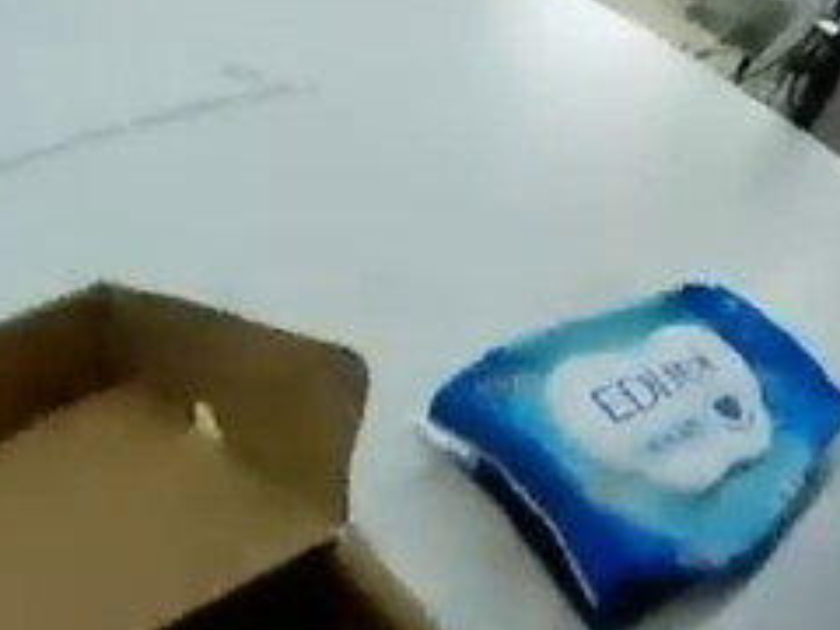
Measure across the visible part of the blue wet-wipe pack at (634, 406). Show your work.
Actual size ≈ 12.2 cm
Edge pixels: (565, 322), (758, 558)
Apparent size = √((758 - 565)² + (558 - 322)²) = 305 px
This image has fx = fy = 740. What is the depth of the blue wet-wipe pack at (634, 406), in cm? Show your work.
Depth = focal length · actual size / apparent size = 740 · 12.2 / 305 = 29.6 cm
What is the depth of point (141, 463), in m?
0.198
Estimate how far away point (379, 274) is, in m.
0.350
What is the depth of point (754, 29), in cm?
210.0
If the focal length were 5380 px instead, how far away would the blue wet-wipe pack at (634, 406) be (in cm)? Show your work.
Depth = focal length · actual size / apparent size = 5380 · 12.2 / 305 = 215.2 cm
